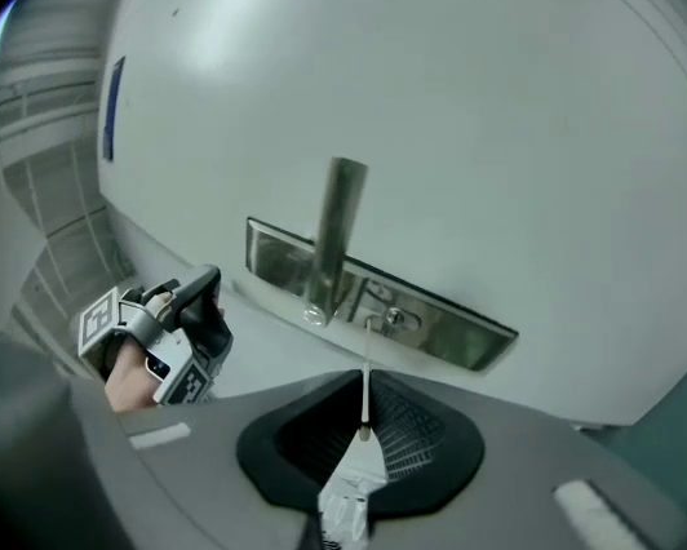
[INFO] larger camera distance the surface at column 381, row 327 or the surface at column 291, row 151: The surface at column 381, row 327
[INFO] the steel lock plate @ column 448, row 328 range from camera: 17.5 cm
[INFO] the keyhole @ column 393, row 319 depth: 19.2 cm
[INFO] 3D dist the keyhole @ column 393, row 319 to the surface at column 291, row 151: 19.1 cm
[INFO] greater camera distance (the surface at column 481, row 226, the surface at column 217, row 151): The surface at column 217, row 151
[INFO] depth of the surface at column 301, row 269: 21.0 cm
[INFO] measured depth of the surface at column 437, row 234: 14.6 cm
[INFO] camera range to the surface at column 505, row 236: 12.3 cm
